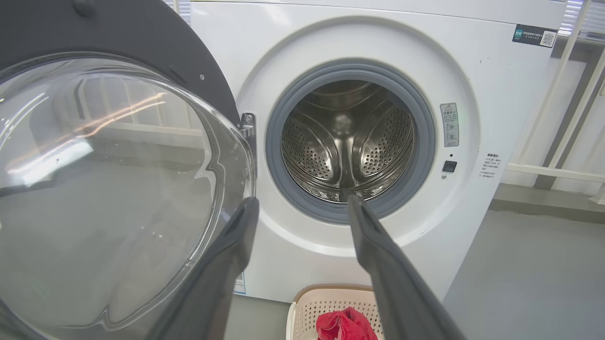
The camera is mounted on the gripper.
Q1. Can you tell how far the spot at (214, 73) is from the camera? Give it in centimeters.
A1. approximately 32.6 cm

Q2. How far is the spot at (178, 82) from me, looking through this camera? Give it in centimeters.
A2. approximately 26.7 cm

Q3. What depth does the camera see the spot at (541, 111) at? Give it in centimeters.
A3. approximately 115.8 cm

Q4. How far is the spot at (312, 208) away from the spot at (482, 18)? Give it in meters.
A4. approximately 0.450 m

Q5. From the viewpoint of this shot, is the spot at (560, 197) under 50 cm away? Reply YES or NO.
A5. NO

